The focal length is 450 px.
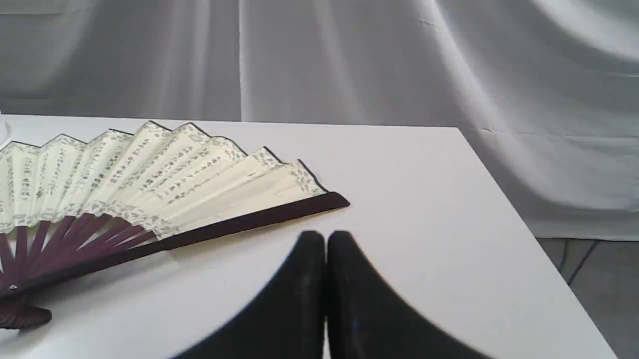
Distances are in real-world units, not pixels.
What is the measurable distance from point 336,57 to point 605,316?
3.685ft

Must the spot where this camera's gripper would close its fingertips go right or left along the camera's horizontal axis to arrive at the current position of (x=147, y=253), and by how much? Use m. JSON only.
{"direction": "left", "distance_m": 0.150}

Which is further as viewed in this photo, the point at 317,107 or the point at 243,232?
the point at 317,107

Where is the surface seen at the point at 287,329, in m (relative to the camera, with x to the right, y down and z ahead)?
(-0.006, 0.027, 0.069)

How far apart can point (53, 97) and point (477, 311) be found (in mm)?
1415

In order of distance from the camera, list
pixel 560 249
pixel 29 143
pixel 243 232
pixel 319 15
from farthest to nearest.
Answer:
pixel 560 249 > pixel 319 15 > pixel 29 143 > pixel 243 232

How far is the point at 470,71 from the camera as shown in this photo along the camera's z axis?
1.337 m

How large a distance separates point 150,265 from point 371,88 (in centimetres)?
103.3

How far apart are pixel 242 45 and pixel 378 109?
44.2cm

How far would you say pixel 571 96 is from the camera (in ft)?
4.544

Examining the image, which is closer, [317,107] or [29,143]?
[29,143]

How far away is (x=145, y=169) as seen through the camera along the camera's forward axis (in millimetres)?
519

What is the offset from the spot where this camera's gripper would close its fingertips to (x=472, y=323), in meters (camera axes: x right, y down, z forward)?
(0.116, 0.105, 0.239)

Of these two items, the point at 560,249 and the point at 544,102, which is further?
the point at 560,249

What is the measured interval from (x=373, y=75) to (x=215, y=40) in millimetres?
464

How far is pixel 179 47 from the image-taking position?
1308 millimetres

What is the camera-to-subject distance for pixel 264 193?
0.499m

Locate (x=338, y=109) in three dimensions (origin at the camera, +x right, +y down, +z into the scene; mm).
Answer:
(43, -135, 1378)

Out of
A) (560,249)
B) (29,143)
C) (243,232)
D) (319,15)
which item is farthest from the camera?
(560,249)

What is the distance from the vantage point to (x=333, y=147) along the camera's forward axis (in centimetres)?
62.1

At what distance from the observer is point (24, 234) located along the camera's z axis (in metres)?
0.421

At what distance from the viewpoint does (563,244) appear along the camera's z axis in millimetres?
1673

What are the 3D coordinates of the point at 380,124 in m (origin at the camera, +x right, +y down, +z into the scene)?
(0.174, -0.090, 1.400)

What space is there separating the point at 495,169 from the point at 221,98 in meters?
0.909

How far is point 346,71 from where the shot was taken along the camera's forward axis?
4.348 feet

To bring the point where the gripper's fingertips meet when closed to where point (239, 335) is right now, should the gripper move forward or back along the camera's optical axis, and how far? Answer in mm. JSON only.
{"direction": "back", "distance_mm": 53}

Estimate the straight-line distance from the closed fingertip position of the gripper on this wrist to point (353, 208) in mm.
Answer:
376
